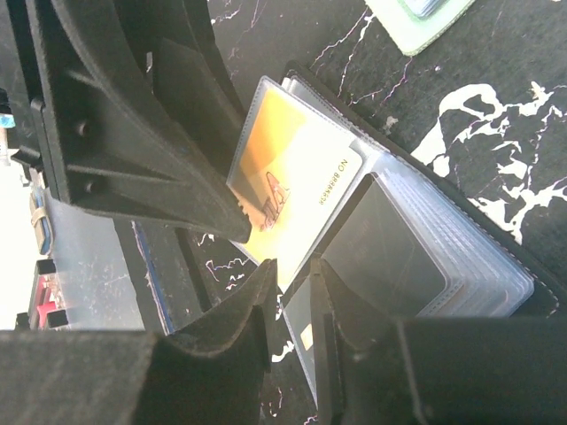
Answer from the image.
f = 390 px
Of the spot at <185, 81> and the spot at <392, 256>, which lies nearer to the camera?
The spot at <392, 256>
please estimate depth for the spot at <458, 220>
132 mm
the depth at the spot at <31, 253>?
827 mm
From this vantage point, how far off is the spot at <128, 189>?
174 mm
Distance of the spot at <176, 62> relative to the spot at <128, 189>?
61 mm
Depth to the spot at <17, 228>, please.
874 mm
does the spot at <176, 62> exceed 90 mm in distance from the camera
Reply YES or NO.
YES
